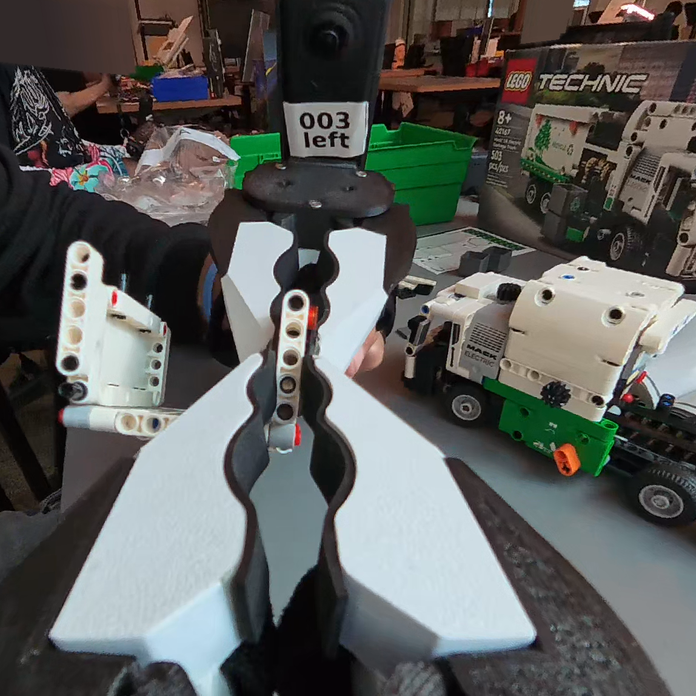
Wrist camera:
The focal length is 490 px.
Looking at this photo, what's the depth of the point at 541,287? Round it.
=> 10 inches
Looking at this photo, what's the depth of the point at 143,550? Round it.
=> 3 inches
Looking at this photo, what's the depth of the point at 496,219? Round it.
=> 26 inches
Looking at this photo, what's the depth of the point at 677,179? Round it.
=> 19 inches
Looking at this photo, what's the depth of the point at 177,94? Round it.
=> 106 inches
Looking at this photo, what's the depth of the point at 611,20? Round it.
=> 203 inches
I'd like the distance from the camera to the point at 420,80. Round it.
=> 133 inches
